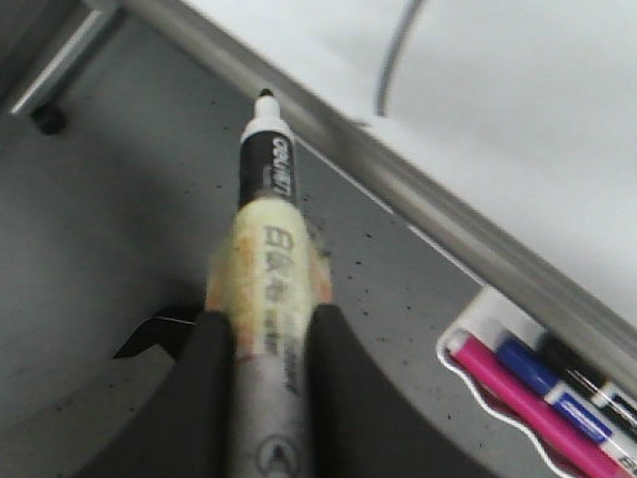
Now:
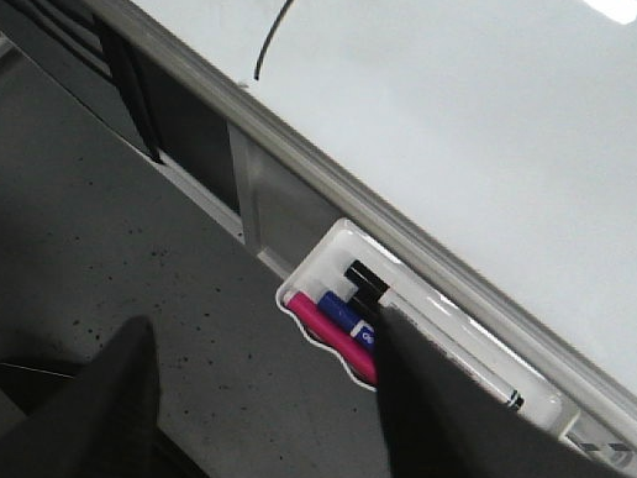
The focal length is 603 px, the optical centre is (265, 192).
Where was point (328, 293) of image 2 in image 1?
[511, 339]
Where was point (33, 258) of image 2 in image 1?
[179, 210]
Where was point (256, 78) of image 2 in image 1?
[380, 114]
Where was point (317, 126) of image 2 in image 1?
[492, 196]
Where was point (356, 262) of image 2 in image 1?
hidden
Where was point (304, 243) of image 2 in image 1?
hidden
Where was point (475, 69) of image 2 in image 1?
out of view
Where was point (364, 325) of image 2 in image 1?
[566, 390]
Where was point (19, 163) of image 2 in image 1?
[154, 113]
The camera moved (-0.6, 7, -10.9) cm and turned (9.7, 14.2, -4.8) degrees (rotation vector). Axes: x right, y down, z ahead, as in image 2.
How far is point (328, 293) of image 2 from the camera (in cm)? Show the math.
Same point in image 1: (511, 339)
Lens distortion: small
Corrected for the turn = (511, 339) rotated by (-9.7, -14.2, 4.8) degrees = (342, 454)
Parallax in y = 454 - 293 = 161 px
Pixels from centre = 454 - 192 = 262 px
Depth = (focal length · move down - pixels from centre · move ahead) / parallax = (603 · 7 - 262 · (-10.9)) / 161 = (4221 - (-2855.8)) / 161 = 7076.8 / 161 = 44.0 cm
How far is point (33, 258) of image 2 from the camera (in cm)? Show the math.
Same point in image 1: (179, 210)
Lens distortion: small
Corrected for the turn = (179, 210) rotated by (-9.7, -14.2, 4.8) degrees = (8, 304)
Parallax in y = 304 - 258 = 46 px
Pixels from centre = 304 - 192 = 112 px
Depth = (focal length · move down - pixels from centre · move ahead) / parallax = (603 · 7 - 112 · (-10.9)) / 46 = (4221 - (-1220.8)) / 46 = 5441.8 / 46 = 118.3 cm
